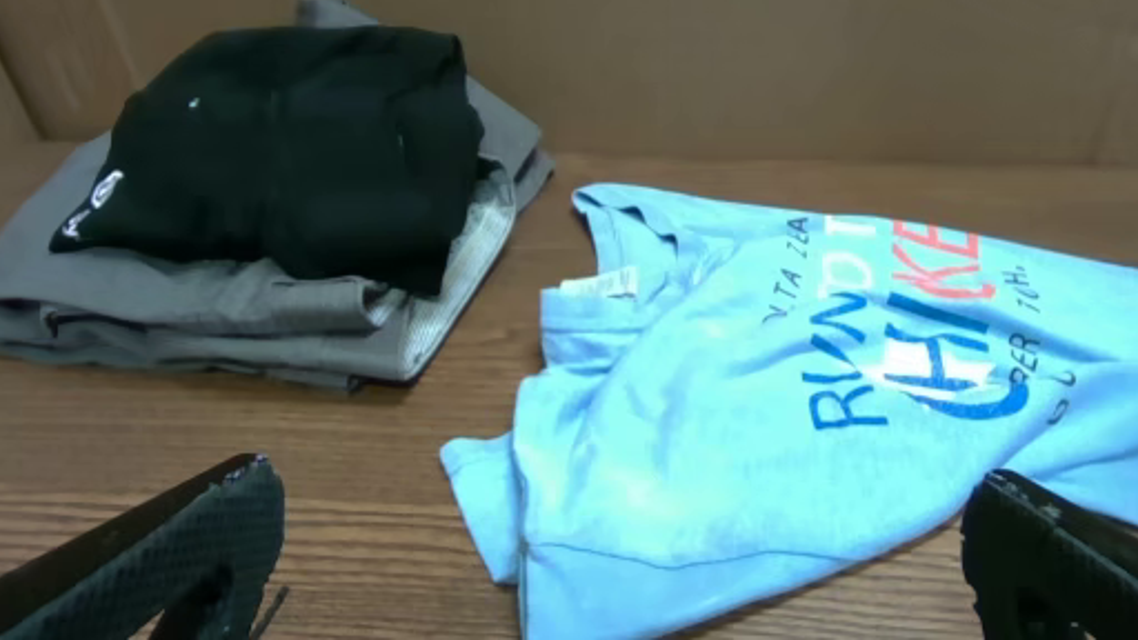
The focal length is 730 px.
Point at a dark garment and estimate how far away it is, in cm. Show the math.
Pixel: (294, 152)
Edge pixels: (115, 125), (477, 168)
Size in pixels = √((477 − 115)² + (168 − 125)²) = 365 px
Real size ≈ 20.4 cm
Distance = focal length × real size ÷ size in pixels = 730 × 20.4 ÷ 365 = 40.8 cm
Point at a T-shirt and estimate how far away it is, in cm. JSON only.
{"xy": [812, 363], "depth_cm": 35.5}
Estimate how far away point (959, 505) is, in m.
0.290
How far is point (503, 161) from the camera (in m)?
0.499
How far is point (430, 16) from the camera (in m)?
0.560
